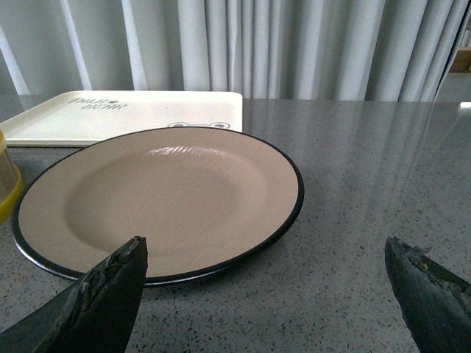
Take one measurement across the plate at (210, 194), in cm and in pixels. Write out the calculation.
Real size ≈ 21.2 cm
Edges: (14, 227), (302, 186)
Size in pixels = √((302 - 14)² + (227 - 186)²) = 291 px
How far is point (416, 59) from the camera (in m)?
0.61
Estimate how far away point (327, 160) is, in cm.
39.3
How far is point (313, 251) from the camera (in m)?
0.24
